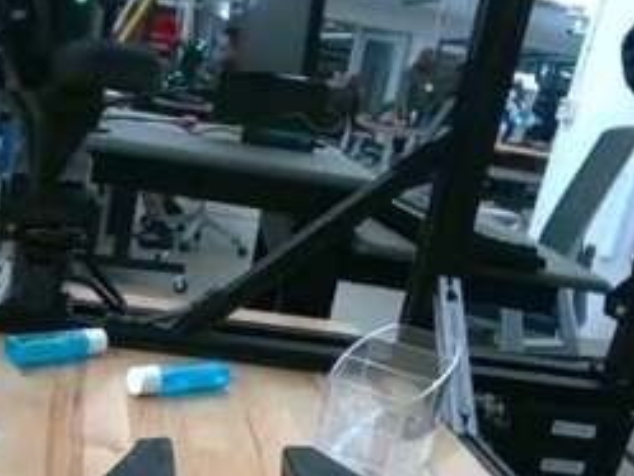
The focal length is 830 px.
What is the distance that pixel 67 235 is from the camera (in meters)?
0.662

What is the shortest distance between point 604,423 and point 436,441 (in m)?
0.312

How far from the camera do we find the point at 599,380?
0.871 meters

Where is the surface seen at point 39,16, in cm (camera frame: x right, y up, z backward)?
(-19.2, 15.4, -56.5)

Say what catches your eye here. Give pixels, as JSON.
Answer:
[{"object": "clear cup", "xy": [393, 403]}]

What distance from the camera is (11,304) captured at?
2.114 feet

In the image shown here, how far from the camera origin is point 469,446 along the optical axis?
62.1 cm

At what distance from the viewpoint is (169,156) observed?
1013 millimetres

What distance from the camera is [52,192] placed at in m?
0.646

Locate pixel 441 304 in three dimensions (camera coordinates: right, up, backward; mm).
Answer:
(111, -63, -793)

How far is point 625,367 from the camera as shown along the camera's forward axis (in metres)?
0.871

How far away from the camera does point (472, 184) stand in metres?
0.800

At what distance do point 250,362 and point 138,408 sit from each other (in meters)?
0.169
